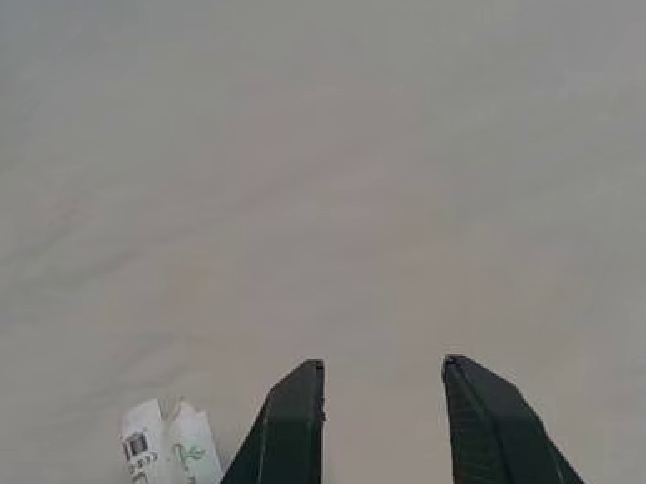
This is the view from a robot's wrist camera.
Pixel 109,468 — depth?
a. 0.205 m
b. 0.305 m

b

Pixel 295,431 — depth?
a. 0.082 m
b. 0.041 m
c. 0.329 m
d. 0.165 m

a

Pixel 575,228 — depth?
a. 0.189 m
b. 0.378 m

b

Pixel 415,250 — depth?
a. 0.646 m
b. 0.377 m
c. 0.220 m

b

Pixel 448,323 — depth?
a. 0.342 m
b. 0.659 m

a

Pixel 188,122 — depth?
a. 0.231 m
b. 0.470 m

b

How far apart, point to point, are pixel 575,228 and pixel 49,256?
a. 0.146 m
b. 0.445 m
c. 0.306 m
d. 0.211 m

c

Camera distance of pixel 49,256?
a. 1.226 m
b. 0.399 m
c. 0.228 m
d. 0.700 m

b

